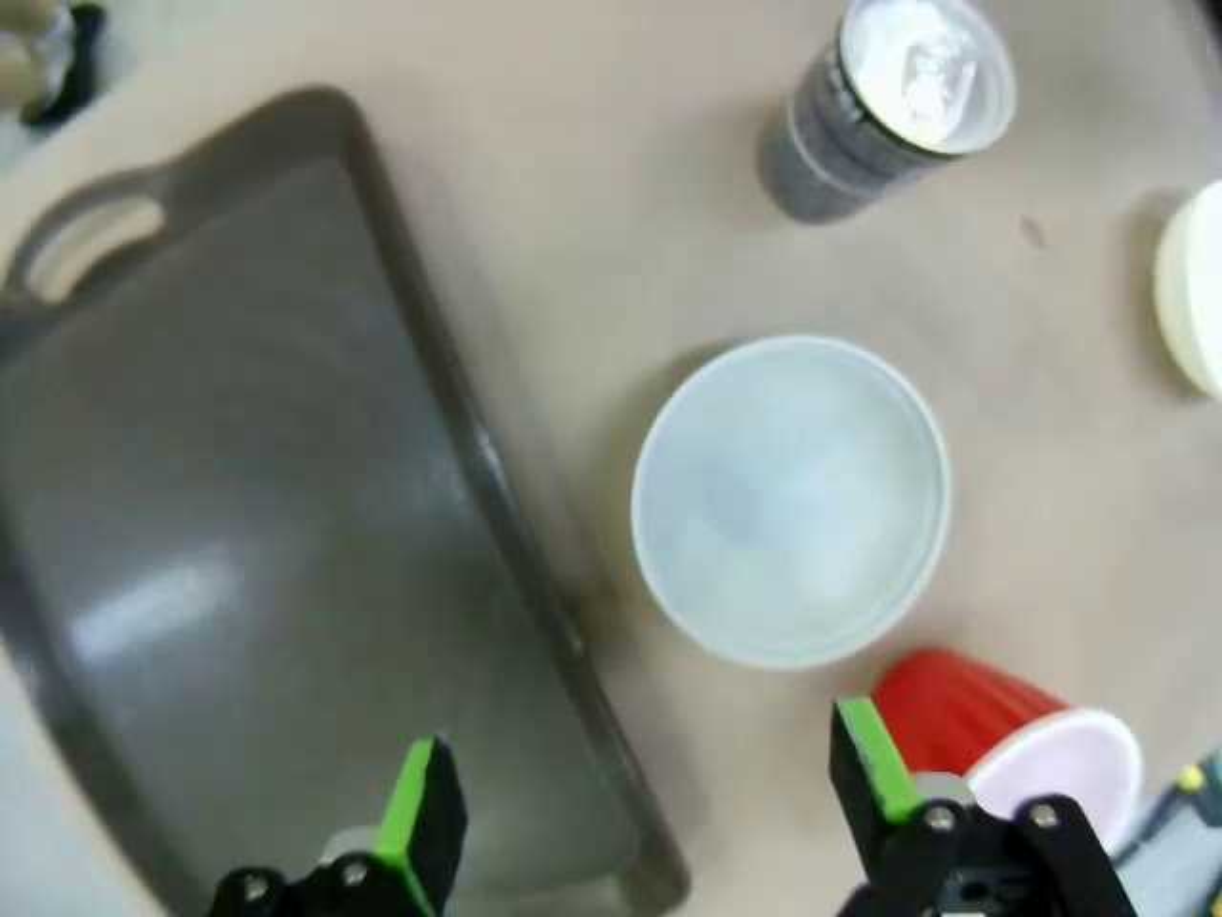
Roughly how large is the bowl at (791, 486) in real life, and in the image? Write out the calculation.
True size ≈ 13.7 cm
Edge pixels: (790, 337), (790, 667)
Size in pixels = 667 - 337 = 330 px
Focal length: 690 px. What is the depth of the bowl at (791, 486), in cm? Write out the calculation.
Distance from the camera = focal length * true size / size in pixels = 690 * 13.7 / 330 = 28.6 cm
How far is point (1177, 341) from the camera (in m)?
0.29
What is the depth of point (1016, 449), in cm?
29.7
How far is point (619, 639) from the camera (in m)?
0.28
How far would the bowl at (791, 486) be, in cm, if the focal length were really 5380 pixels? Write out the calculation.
Distance from the camera = focal length * true size / size in pixels = 5380 * 13.7 / 330 = 223.4 cm
